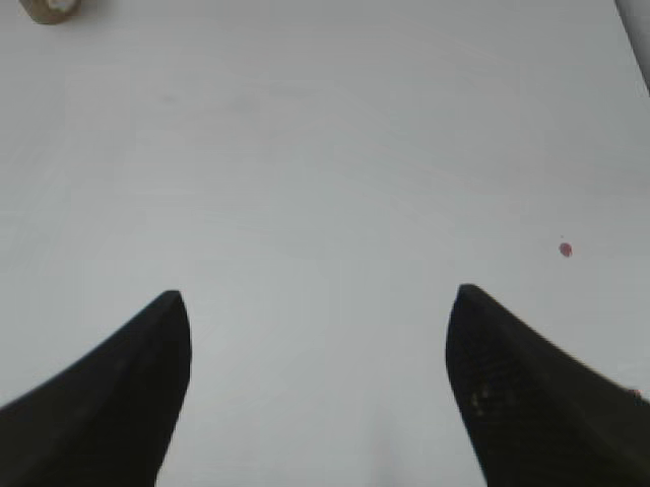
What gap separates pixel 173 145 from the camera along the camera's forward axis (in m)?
0.388

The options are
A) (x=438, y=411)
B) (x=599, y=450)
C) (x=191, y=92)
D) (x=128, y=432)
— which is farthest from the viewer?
(x=191, y=92)

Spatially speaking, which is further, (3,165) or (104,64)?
(104,64)

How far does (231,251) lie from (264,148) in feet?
0.289

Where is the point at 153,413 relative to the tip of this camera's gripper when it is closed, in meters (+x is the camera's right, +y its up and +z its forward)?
(-0.032, -0.011, -0.025)

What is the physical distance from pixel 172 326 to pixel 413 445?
0.238 metres

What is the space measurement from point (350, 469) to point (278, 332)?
92 mm

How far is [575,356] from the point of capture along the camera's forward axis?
321 millimetres

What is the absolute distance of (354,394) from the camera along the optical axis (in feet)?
1.019

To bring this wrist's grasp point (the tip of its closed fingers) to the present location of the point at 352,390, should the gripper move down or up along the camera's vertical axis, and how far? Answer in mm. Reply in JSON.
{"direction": "down", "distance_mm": 78}

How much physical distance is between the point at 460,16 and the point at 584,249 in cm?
23.3

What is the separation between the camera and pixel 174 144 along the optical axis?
1.275 ft

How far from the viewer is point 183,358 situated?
4.45 inches

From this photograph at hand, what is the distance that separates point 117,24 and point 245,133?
165 mm

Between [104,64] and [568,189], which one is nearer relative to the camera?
[568,189]

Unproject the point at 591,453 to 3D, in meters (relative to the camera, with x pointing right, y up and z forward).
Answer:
(0.034, -0.030, 0.065)

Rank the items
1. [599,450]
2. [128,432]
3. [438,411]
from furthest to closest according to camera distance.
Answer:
1. [438,411]
2. [128,432]
3. [599,450]

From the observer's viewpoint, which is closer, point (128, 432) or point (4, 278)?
point (128, 432)

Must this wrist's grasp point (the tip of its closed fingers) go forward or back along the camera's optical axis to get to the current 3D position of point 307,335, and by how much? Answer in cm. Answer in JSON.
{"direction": "forward", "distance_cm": 20.5}

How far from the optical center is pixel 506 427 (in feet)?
0.304

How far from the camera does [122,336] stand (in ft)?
0.309

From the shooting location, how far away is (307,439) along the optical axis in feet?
0.982

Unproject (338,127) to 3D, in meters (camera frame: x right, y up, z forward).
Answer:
(0.009, 0.078, 0.396)

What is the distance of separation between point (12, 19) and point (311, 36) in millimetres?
265

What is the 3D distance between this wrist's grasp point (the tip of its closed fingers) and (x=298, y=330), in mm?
211

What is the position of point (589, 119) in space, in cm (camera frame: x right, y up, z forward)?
(20.9, 8.4, 40.0)

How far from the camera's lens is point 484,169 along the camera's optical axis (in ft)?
1.246
